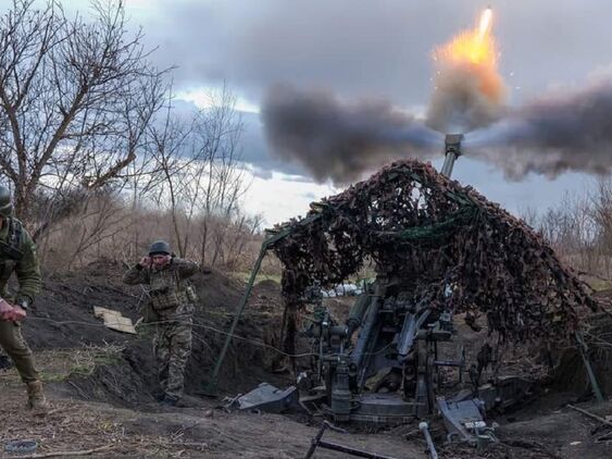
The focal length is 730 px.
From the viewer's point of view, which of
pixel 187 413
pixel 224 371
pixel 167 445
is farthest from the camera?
pixel 224 371

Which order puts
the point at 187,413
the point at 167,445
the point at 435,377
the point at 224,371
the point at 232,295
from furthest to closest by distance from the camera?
the point at 232,295, the point at 224,371, the point at 435,377, the point at 187,413, the point at 167,445

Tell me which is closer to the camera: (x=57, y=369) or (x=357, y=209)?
(x=57, y=369)

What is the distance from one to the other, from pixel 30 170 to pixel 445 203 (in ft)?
24.4

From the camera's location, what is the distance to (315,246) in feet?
38.4

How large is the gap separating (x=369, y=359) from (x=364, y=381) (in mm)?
353

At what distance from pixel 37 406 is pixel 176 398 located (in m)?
2.75

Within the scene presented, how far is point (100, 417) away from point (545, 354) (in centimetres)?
831

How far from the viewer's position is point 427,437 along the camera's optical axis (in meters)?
7.33

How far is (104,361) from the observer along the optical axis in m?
9.62

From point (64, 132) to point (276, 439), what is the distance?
8573 mm

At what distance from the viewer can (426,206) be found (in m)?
11.0

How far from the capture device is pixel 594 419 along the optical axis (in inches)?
342

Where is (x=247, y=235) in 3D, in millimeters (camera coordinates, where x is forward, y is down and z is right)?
(22778, 188, -1842)

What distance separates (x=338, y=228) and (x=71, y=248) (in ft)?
24.4

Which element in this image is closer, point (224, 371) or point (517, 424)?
point (517, 424)

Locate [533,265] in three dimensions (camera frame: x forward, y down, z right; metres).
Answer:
(10.29, 0.52, 3.22)

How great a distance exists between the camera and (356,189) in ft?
36.5

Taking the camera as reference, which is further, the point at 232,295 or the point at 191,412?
the point at 232,295

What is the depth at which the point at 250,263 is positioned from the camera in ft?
77.3

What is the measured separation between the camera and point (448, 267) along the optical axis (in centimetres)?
1071

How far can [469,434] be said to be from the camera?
7971 millimetres

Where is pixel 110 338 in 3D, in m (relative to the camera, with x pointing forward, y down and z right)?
(11.32, 1.70, -3.05)
